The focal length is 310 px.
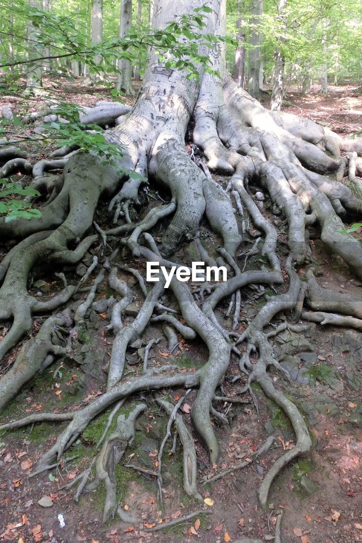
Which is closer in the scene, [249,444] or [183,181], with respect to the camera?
[249,444]

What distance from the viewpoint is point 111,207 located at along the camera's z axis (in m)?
5.31

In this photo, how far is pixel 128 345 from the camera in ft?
12.2

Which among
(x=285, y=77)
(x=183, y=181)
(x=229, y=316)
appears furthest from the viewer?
(x=285, y=77)

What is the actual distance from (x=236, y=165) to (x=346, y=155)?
9.57ft

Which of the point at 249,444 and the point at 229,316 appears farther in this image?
the point at 229,316

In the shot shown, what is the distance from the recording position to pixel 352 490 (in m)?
2.67

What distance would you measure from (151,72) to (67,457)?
22.7ft

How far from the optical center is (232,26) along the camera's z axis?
1372 centimetres

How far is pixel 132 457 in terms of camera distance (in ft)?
9.09

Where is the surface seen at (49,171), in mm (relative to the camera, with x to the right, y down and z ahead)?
(-2658, -2025, 6254)

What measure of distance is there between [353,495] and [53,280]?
4.25m

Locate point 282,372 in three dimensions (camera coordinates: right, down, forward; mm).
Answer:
(1203, 1203, 3684)

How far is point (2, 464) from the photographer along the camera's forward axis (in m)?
2.74

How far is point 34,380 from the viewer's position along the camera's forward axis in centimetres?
344

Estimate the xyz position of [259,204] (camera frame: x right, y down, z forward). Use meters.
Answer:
(1.58, -1.34, 6.21)

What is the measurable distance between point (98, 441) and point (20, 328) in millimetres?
1697

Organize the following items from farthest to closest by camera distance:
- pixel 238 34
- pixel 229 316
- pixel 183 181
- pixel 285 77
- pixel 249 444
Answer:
pixel 285 77 > pixel 238 34 > pixel 183 181 > pixel 229 316 > pixel 249 444

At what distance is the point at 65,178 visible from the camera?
16.9 feet

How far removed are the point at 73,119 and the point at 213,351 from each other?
3.05m

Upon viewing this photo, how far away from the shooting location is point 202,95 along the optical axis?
285 inches

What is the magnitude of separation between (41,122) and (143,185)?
320cm

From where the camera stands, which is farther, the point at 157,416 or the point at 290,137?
the point at 290,137
